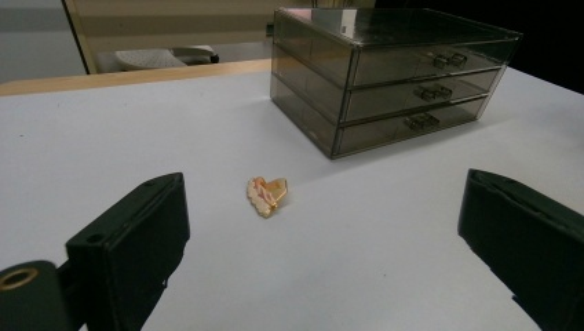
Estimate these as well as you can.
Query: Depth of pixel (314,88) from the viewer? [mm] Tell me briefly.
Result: Pixel (314,88) sits 276 mm from the camera.
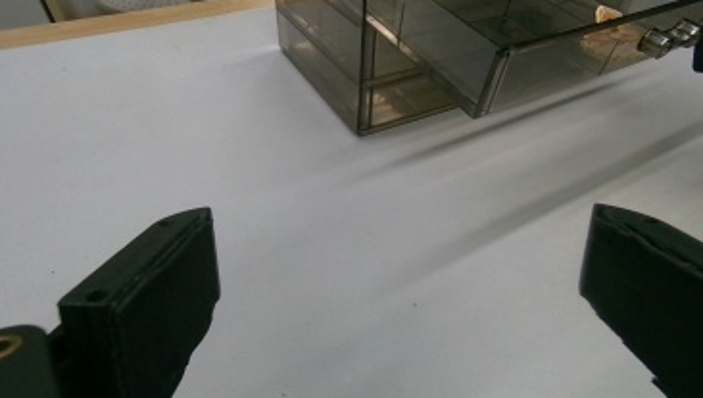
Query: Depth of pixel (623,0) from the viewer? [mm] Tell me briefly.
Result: Pixel (623,0) sits 301 mm from the camera.
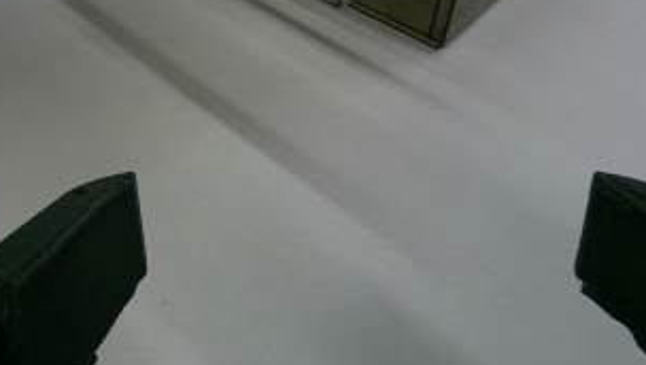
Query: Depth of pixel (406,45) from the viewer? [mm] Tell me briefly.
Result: Pixel (406,45) sits 228 mm from the camera.
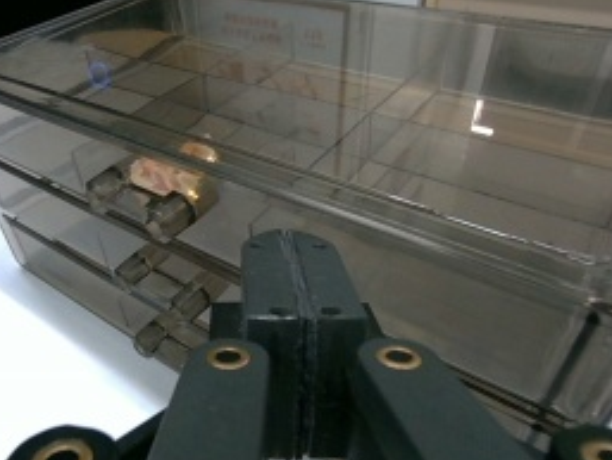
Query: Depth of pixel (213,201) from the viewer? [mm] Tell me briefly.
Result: Pixel (213,201) sits 131 mm from the camera.
